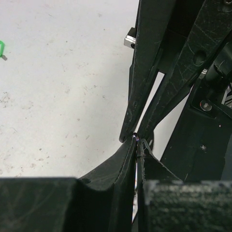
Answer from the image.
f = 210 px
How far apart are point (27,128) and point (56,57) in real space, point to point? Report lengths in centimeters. My estimate is 18.7 centimeters.
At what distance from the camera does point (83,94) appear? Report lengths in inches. 19.2 inches or so.
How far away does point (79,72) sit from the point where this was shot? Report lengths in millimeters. 512 millimeters or so.
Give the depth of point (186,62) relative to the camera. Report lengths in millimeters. About 131 millimeters from the camera.
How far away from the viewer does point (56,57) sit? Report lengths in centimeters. Roughly 52.8 centimeters.
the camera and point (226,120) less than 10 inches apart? No
